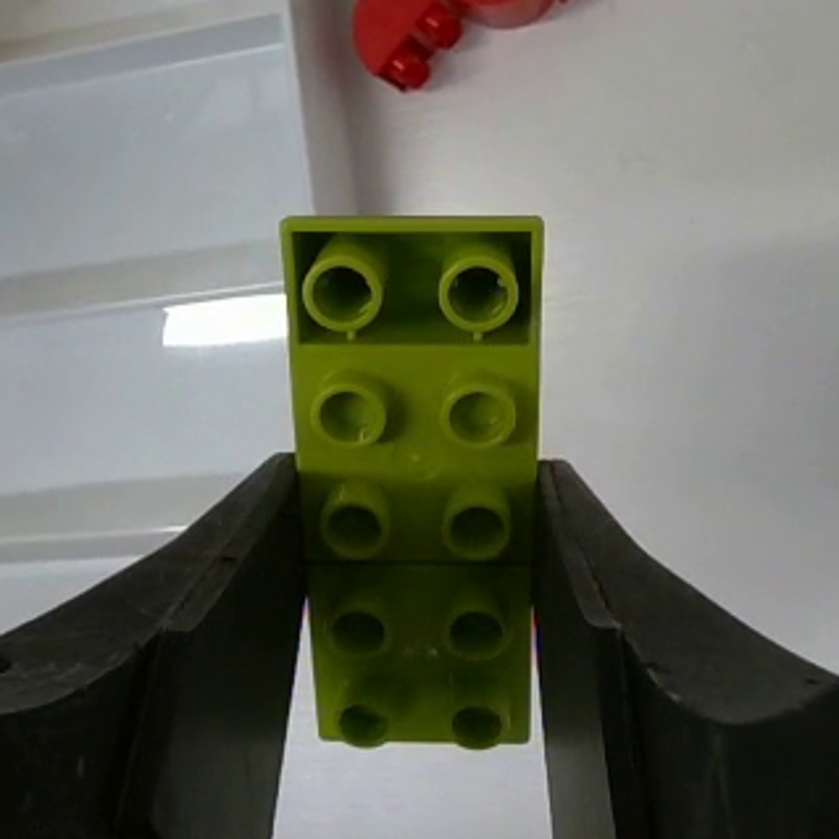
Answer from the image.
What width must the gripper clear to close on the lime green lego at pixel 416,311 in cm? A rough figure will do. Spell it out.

Three centimetres

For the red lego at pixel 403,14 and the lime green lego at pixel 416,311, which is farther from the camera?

The red lego

